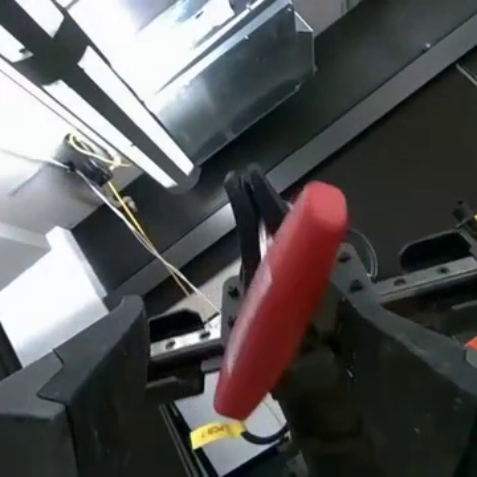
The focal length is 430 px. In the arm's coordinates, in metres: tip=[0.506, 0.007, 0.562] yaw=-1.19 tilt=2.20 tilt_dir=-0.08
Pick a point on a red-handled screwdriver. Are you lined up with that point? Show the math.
Red-handled screwdriver: pixel (284, 298)
Spot straight below the gripper: (249, 317)
Gap right in the image ≈ 0.009 m
Gap up in the image ≈ -0.005 m (as if seen from straight overhead; perspective puts the point's pixel above the landing spot)
Image right, in the arm's axes = (cos(yaw), sin(yaw)) = (cos(-1.19), sin(-1.19)) = (0.372, -0.928)
Image up, in the arm's axes = (-sin(yaw), cos(yaw)) = (0.928, 0.372)
Move = gap right × image right + gap up × image up = 0.009 × (0.372, -0.928) + (-0.005) × (0.928, 0.372) = (-0.001, -0.010) m
Target = tip + move = (0.506, 0.007) + (-0.001, -0.010) = (0.505, -0.003) m
Distance to move = √((-0.001)² + (-0.010)²) = 0.010 m
Lined up (within 0.02 m)? 0.010 < 0.02, so yes
